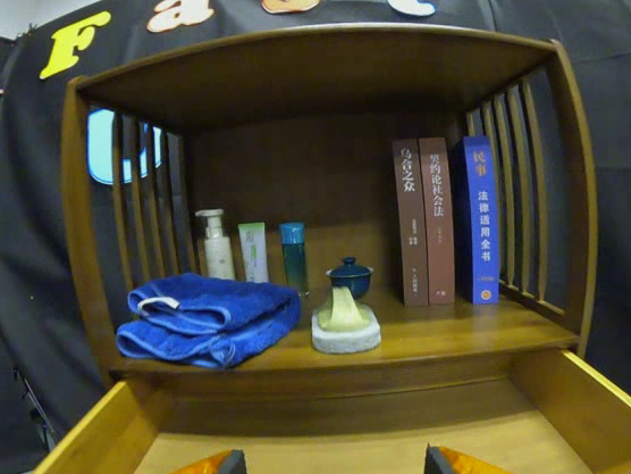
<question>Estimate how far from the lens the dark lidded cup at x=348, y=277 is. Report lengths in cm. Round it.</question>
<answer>55 centimeters</answer>
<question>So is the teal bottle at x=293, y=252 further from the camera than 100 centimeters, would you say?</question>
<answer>no</answer>
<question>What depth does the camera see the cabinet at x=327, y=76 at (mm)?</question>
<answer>462 millimeters</answer>
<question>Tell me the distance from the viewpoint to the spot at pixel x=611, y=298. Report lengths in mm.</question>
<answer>698 millimeters</answer>
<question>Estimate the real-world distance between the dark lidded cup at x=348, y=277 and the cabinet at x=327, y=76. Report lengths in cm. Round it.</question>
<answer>34 centimeters</answer>
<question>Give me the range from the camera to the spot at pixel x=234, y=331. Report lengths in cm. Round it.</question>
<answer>38 centimeters</answer>
